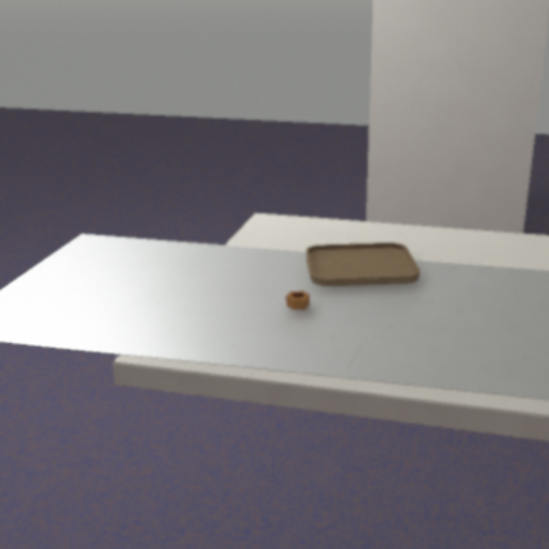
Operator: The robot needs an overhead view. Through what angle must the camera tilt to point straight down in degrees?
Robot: 67
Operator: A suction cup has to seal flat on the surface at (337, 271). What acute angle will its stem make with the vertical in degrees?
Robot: 5
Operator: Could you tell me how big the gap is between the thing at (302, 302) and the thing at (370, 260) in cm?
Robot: 4.9
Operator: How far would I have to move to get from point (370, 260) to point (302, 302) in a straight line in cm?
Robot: 17.5
